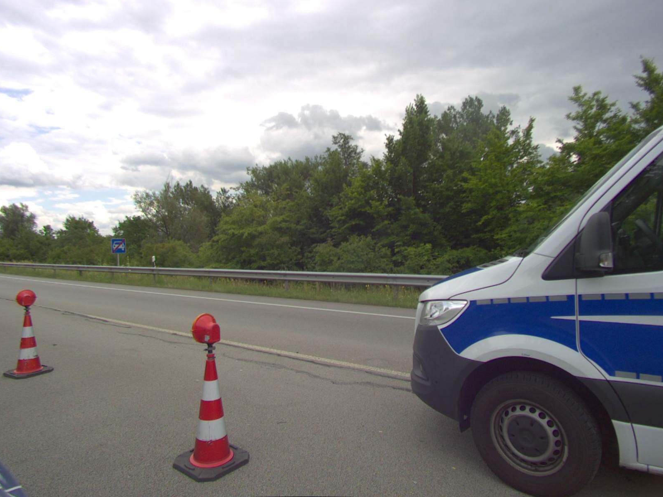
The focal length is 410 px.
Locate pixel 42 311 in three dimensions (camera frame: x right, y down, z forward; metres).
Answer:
(-7.59, 1.61, 10.42)

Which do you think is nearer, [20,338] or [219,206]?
[20,338]

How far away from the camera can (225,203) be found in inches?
3058

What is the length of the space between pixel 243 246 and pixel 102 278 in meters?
7.44

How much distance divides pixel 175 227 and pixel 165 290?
37.0m

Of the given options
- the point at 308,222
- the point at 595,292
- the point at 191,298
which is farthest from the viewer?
the point at 308,222

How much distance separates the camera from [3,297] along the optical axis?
551 inches

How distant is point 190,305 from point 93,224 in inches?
2429

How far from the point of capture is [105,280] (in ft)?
66.7

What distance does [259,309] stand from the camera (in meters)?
10.5

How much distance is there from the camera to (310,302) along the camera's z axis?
38.1 feet

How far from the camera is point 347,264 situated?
52.9 ft

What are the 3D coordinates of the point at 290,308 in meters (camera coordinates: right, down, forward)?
(-1.05, 1.48, 10.37)

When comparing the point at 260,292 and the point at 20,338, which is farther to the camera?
the point at 260,292

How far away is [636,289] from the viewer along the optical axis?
2243 millimetres

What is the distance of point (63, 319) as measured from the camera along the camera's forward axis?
29.9ft

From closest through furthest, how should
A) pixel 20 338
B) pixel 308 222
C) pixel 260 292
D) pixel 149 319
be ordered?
1. pixel 20 338
2. pixel 149 319
3. pixel 260 292
4. pixel 308 222

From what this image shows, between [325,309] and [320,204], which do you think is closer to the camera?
[325,309]

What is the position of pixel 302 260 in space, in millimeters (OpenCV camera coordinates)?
(-1580, 621, 22454)

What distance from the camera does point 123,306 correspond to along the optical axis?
11.2 meters

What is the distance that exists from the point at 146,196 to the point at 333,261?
38593 mm

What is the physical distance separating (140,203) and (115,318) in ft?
147

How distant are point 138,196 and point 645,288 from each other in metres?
55.1
